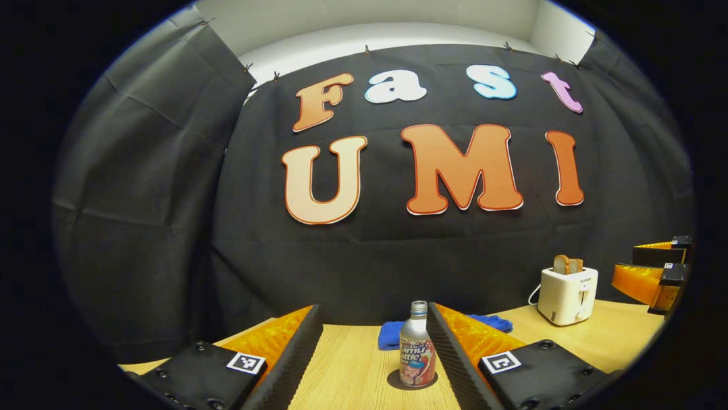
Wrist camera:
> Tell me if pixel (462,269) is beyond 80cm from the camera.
No
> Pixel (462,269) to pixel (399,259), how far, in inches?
7.2in
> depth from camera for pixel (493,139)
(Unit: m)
0.558m
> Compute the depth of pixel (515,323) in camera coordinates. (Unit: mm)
399mm
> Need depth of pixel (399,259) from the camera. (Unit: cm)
56.3cm
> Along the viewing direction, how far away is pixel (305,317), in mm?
124mm
